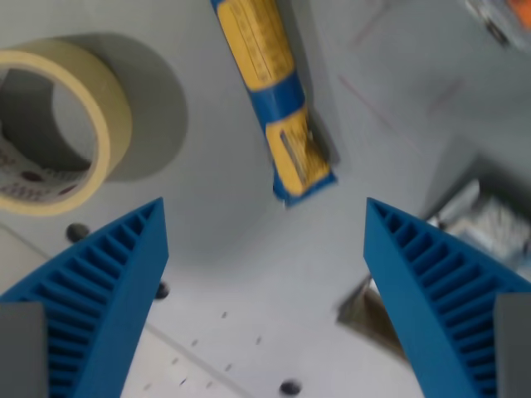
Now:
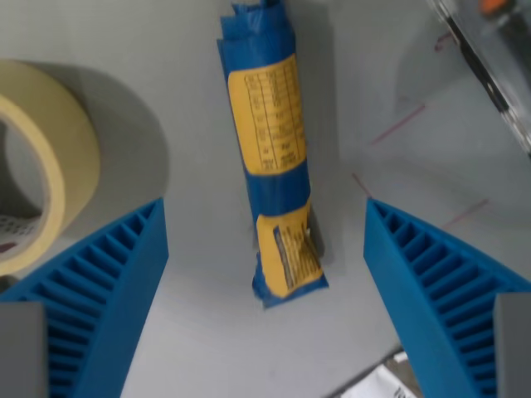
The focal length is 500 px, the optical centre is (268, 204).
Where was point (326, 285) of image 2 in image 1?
[335, 180]
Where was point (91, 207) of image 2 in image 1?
[131, 152]
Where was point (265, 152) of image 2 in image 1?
[259, 66]
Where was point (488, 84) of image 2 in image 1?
out of view
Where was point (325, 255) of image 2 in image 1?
[331, 156]
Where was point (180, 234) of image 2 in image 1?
[207, 161]
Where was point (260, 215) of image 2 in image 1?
[266, 125]
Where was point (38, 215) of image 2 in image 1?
[89, 165]
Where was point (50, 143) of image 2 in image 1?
[88, 91]
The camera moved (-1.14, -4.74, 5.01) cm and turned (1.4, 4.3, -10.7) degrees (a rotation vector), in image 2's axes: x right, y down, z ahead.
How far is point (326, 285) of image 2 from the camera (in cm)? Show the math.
Same point in image 1: (335, 180)
Lens distortion: small
With the camera's turn undone = (335, 180) rotated by (-1.4, -4.3, 10.7) degrees = (299, 202)
Shift in y = 202 - 285 = -83 px
Pixels from centre = 202 - 204 = -2 px
Depth = (focal length * move down - pixels from centre * move ahead) / shift = (500 * (-4.74) - (-2) * 5.01) / (-83) = (-2370 - (-10.02)) / (-83) = -2359.98 / (-83) = 28.4 cm
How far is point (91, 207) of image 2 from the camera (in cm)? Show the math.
Same point in image 1: (131, 152)
Lens distortion: small
With the camera's turn undone = (131, 152) rotated by (-1.4, -4.3, 10.7) degrees = (102, 135)
Shift in y = 135 - 207 = -72 px
Pixels from centre = 135 - 204 = -69 px
Depth = (focal length * move down - pixels from centre * move ahead) / shift = (500 * (-4.74) - (-69) * 5.01) / (-72) = (-2370 - (-345.69)) / (-72) = -2024.31 / (-72) = 28.1 cm
